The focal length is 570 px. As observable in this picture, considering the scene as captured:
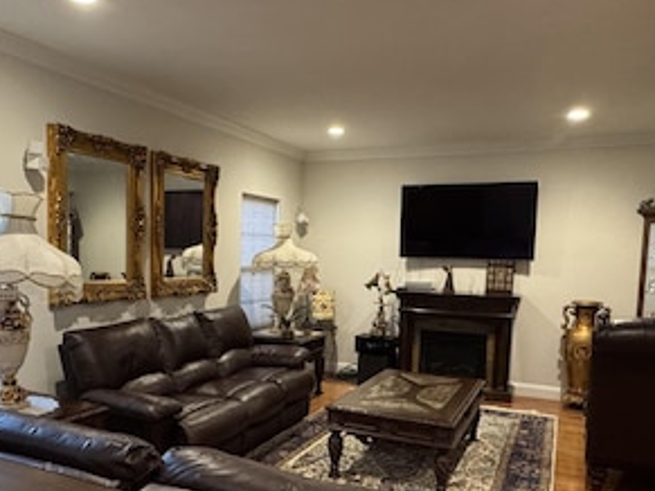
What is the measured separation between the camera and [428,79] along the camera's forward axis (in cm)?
416

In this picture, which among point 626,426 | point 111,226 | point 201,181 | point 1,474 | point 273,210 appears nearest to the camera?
point 1,474

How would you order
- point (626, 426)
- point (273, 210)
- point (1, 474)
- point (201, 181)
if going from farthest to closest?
point (273, 210), point (201, 181), point (626, 426), point (1, 474)

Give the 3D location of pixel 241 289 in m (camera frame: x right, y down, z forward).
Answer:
(-0.90, 0.49, 5.79)

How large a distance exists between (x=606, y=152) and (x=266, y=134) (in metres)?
3.38

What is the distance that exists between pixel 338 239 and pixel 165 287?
271 cm

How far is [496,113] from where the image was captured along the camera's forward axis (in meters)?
5.09

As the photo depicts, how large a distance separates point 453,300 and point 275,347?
6.76 feet

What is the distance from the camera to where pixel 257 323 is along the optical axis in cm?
612

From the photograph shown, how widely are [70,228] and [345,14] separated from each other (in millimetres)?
2181

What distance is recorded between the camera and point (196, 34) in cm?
332

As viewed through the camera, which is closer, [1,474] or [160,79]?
[1,474]

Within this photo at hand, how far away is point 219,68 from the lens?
3916 mm

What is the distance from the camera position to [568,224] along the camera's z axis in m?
6.00

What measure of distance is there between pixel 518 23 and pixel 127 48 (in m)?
2.24

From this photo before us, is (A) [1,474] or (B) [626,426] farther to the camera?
(B) [626,426]

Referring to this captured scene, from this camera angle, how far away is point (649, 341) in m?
3.25

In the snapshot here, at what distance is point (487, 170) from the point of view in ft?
20.6

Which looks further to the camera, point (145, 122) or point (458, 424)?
point (145, 122)

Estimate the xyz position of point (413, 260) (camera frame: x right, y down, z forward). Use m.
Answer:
(0.94, 0.21, 6.50)

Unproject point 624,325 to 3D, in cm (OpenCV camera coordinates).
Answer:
(169, 48, 335)

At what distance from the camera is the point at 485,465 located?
12.6 ft

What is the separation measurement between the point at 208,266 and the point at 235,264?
1.69 feet
